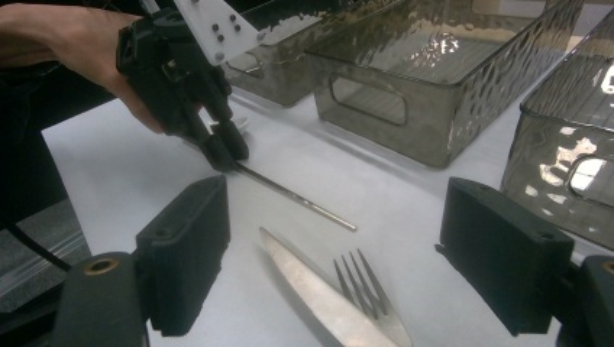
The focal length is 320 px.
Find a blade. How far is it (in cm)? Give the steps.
Location: (348, 324)
Edge pixels: (308, 307), (329, 285)
Apparent size = √((329 − 308)² + (307 − 285)²) = 30 px
Real size ≈ 1.7 cm
Distance from the camera = focal length × real size / apparent size = 320 × 1.7 / 30 = 18.1 cm
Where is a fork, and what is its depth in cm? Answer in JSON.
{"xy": [374, 302], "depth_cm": 18.6}
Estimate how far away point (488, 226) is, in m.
0.082
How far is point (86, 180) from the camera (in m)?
0.342
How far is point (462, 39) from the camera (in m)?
0.422
